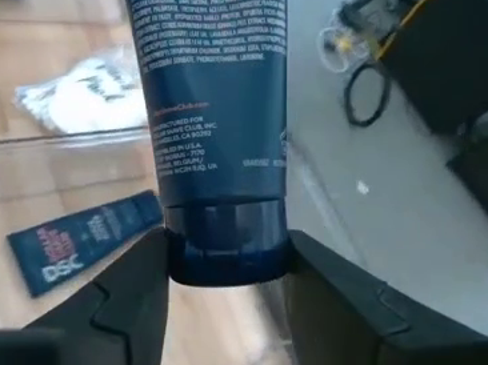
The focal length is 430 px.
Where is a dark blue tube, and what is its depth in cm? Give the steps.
Pixel: (207, 88)
Edges: (146, 108), (285, 107)
Size in pixels = √((285 − 146)² + (108 − 107)²) = 139 px
Physical size ≈ 3.1 cm
Depth = focal length × physical size / size in pixels = 430 × 3.1 / 139 = 9.6 cm
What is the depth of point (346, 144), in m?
1.897
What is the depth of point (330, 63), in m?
2.194
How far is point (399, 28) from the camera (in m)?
2.157
